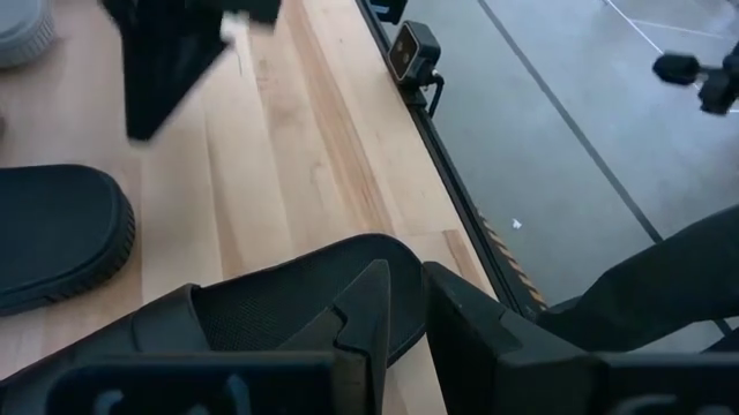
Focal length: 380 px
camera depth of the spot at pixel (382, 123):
35 cm
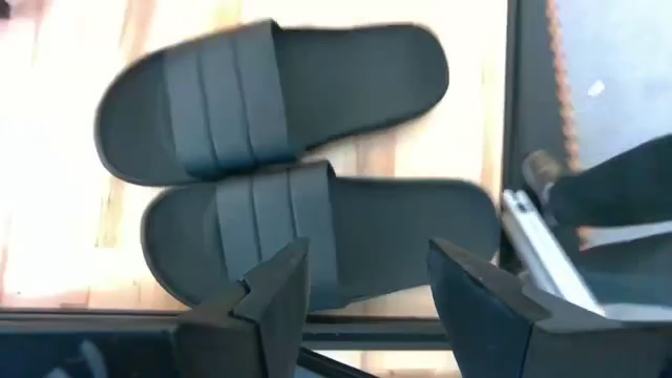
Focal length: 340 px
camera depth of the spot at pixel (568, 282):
23 cm
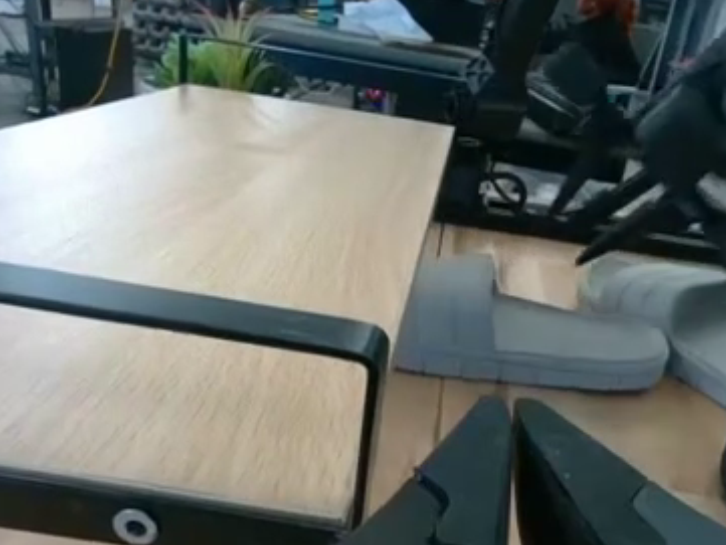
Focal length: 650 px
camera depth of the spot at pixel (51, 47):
376 cm
